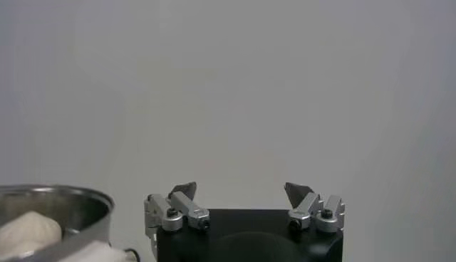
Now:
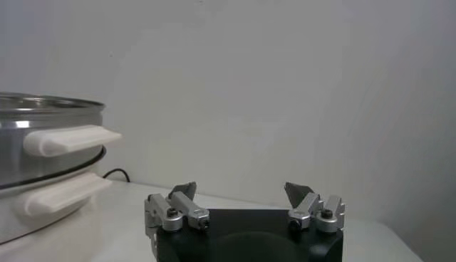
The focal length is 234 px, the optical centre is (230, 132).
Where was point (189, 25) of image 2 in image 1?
[208, 102]
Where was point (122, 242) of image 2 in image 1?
out of view
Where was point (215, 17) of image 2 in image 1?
[235, 94]
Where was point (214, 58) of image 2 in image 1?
[235, 134]
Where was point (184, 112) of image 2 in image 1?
[204, 190]
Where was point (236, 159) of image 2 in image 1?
hidden
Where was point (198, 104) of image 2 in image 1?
[218, 182]
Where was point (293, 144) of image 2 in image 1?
hidden
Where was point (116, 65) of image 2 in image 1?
[136, 141]
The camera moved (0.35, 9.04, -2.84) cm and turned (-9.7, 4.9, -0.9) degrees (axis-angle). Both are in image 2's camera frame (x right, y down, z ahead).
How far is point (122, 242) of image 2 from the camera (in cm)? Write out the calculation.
Same point in image 1: out of view, so can't triangulate
Depth by eye ≈ 38.2 cm
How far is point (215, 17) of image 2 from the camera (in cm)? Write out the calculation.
Same point in image 1: (235, 94)
Lens distortion: small
Without the rotation = (235, 94) rotated by (9.7, -4.9, 0.9) degrees = (216, 52)
Disparity in y = 52 - 17 = 35 px
Pixels from centre = 52 - 132 = -80 px
Depth = (focal length · move down - pixels from centre · move ahead) / disparity = (234 · 9.04 - (-80) · (-2.84)) / 35 = (2115.36 - 227.2) / 35 = 1888.16 / 35 = 53.9 cm
